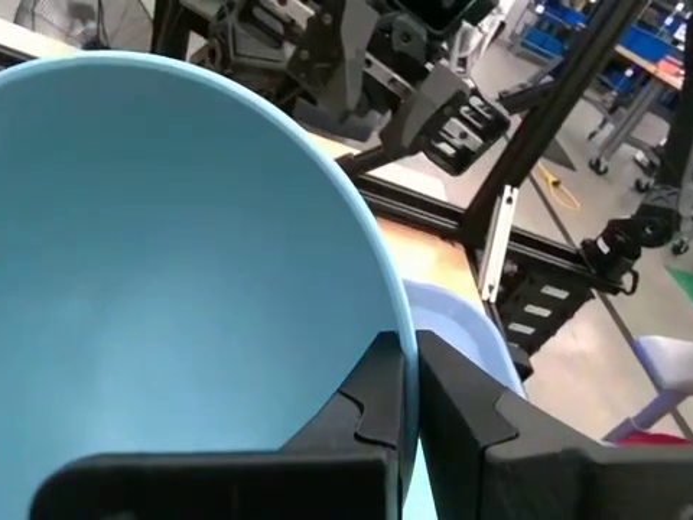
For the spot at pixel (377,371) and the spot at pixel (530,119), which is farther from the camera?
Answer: the spot at pixel (530,119)
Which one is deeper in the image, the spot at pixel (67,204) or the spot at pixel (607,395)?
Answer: the spot at pixel (607,395)
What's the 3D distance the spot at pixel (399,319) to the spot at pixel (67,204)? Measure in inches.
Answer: 3.8 inches
